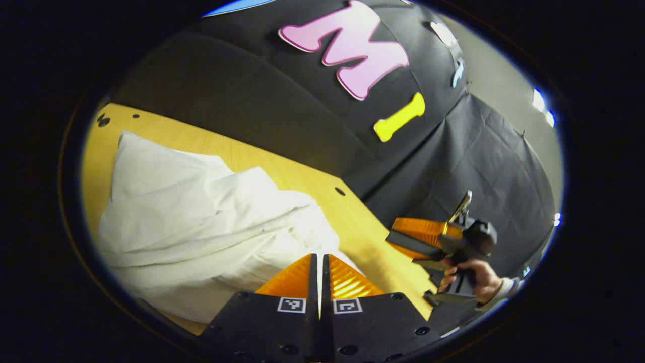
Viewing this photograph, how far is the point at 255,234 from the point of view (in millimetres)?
176

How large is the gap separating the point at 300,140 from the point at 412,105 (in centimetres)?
47.5

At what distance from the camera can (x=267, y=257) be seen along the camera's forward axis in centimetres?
16.4

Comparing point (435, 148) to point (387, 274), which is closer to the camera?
point (387, 274)

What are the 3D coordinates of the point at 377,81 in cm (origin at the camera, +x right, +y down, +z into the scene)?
(16.3, -34.8, 37.0)

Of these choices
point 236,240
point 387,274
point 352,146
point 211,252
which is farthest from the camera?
point 352,146

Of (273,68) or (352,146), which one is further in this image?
(352,146)

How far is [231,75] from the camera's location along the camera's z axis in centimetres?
23.2

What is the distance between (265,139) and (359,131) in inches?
12.80

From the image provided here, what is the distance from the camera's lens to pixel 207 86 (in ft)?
0.745

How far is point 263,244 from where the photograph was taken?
176 mm

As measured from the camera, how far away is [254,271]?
0.135 m

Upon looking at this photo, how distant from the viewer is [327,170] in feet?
2.188

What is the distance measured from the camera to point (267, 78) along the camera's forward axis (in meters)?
0.279

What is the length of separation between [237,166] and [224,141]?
121 mm

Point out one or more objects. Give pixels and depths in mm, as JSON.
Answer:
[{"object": "yellow wooden table", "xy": [282, 171], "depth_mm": 447}]

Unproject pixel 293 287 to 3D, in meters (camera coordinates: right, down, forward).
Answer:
(-0.017, 0.067, 0.073)

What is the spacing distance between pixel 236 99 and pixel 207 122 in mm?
110
